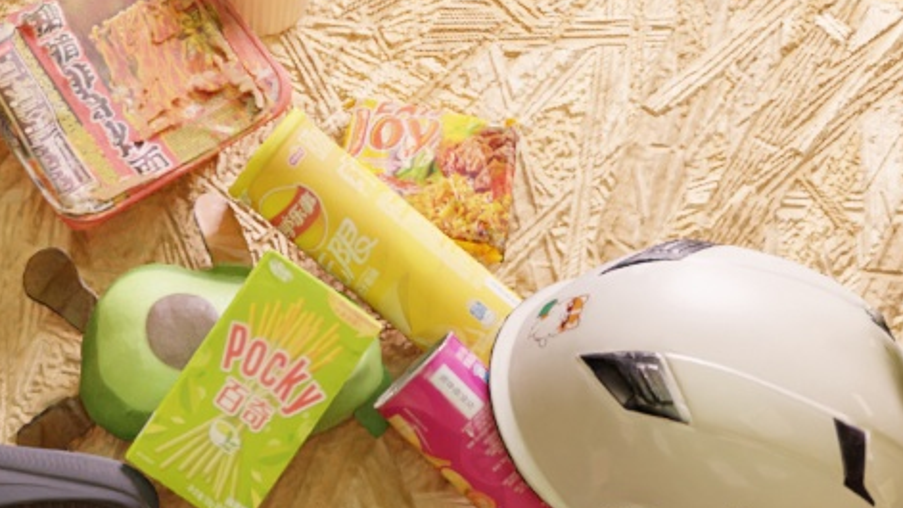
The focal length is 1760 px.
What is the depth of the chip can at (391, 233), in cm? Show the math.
Edges: (257, 147), (493, 341)
Physical size across the line of sight ≈ 19.7 cm
Size in pixels = √((493 - 257)² + (341 - 147)²) = 306 px
Depth = focal length × physical size / size in pixels = 1760 × 19.7 / 306 = 113.3 cm
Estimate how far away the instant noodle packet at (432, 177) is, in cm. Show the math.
Edges: (341, 141), (513, 182)
Physical size across the line of sight ≈ 12.1 cm
Size in pixels = √((513 - 341)² + (182 - 141)²) = 177 px
Depth = focal length × physical size / size in pixels = 1760 × 12.1 / 177 = 120.3 cm
